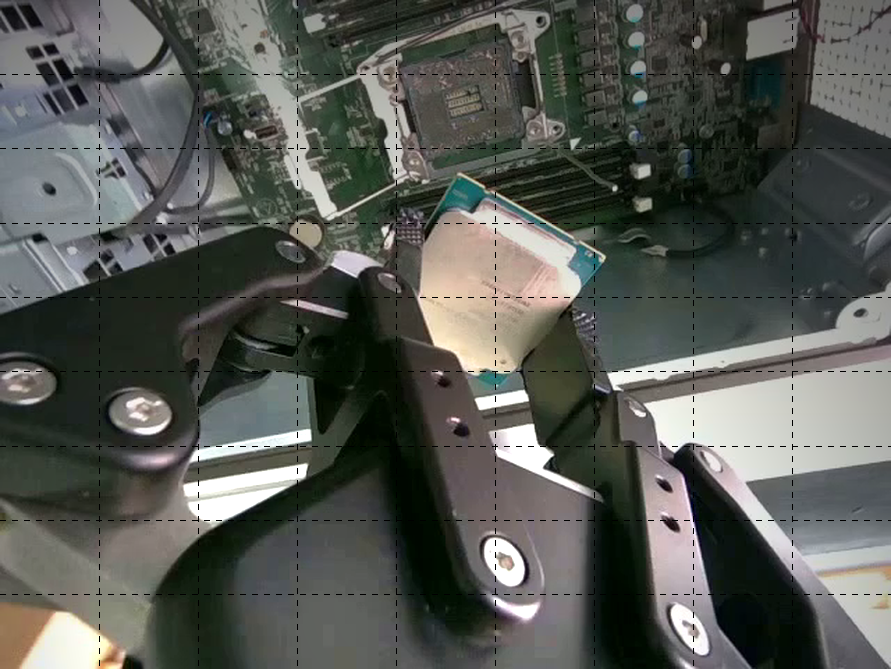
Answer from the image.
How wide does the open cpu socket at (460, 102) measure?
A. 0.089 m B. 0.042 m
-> A
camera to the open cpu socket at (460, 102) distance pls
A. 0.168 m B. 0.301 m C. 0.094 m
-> B
